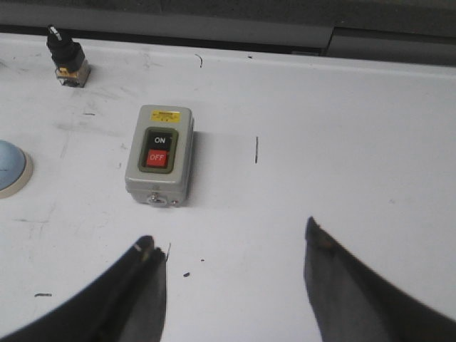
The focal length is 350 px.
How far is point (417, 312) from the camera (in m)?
0.068
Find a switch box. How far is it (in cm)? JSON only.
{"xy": [157, 172], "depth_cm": 33.1}
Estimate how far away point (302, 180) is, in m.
0.393
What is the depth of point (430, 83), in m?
0.478
